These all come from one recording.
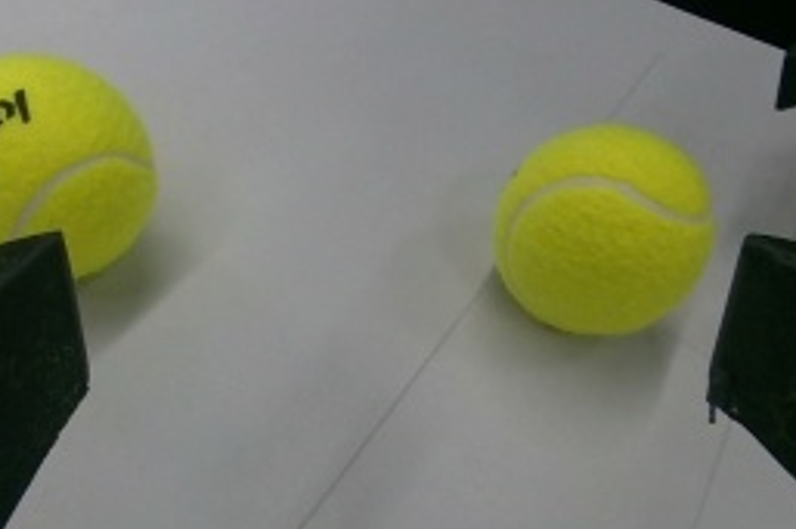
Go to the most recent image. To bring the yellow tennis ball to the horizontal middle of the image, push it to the left.
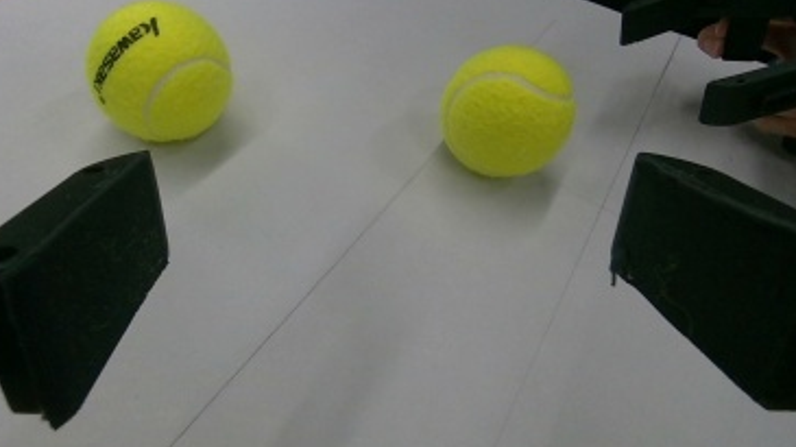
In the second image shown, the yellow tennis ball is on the left.
